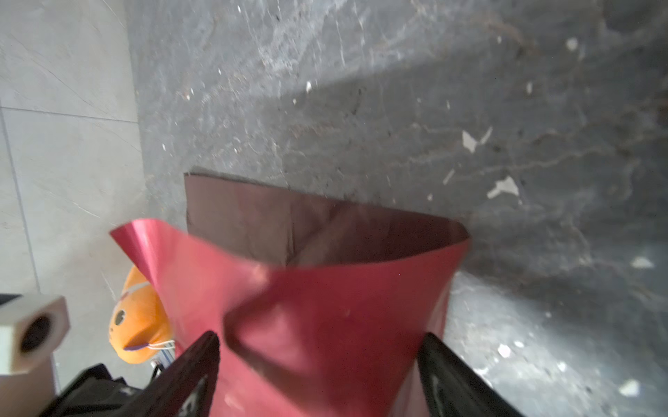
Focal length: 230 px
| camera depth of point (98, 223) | 514 mm. |
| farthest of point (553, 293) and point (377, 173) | Point (377, 173). |
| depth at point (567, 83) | 88 mm. |
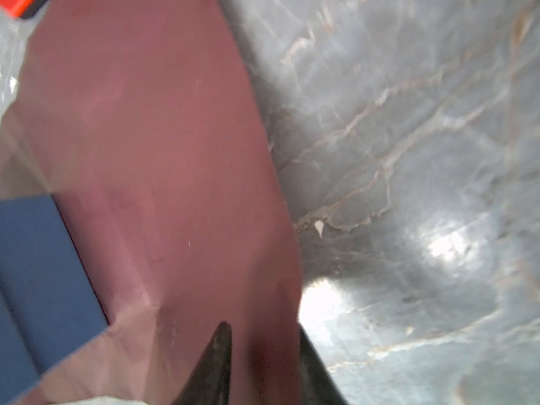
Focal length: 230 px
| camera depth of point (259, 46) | 109 mm. |
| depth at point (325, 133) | 106 mm. |
